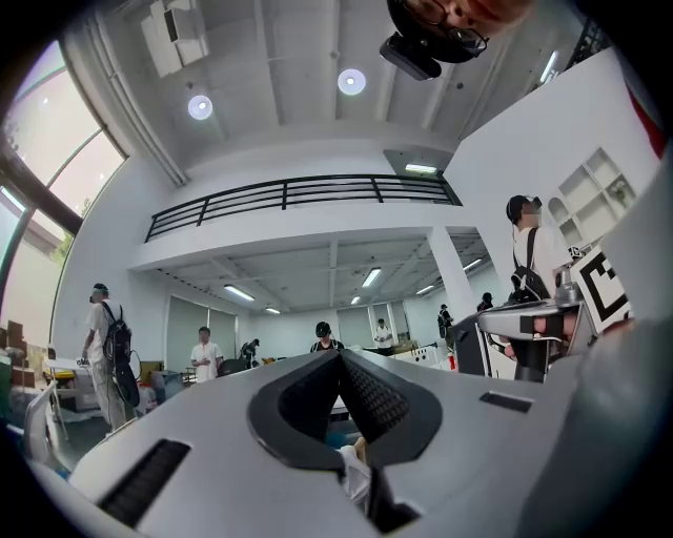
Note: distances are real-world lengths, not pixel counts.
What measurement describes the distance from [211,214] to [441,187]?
14.325 feet

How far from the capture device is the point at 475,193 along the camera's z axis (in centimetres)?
204.6

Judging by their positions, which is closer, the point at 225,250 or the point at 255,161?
the point at 225,250

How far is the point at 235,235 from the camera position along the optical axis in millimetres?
1893

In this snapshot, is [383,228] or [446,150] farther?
[446,150]

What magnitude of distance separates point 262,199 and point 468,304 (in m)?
3.46

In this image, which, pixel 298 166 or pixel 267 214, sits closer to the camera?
pixel 267 214

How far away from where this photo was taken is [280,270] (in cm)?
314.0

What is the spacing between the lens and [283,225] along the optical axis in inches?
77.36

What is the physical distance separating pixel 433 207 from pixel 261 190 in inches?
112.59

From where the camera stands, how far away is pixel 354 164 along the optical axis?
9.455 ft

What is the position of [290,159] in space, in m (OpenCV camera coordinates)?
(-0.918, -2.317, 2.846)

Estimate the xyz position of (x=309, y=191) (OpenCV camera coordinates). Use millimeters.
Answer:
(-408, -1273, 2400)

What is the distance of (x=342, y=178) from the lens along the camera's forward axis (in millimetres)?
2508

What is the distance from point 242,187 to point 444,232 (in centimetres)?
342.9

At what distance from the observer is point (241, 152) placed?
9.373 ft

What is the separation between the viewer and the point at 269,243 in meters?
1.95
